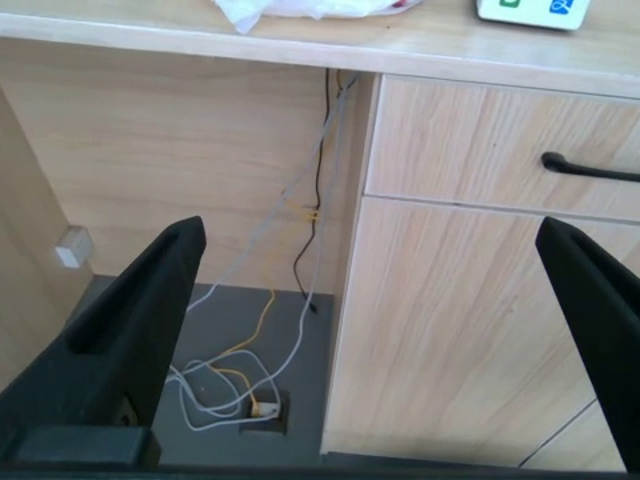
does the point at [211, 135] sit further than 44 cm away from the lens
Yep.
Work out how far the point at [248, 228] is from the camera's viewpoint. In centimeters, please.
The depth is 122.8 cm.
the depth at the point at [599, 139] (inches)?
Looks like 14.6 in.
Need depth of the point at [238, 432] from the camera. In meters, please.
It's 1.129 m away.
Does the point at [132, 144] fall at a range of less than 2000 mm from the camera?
Yep.
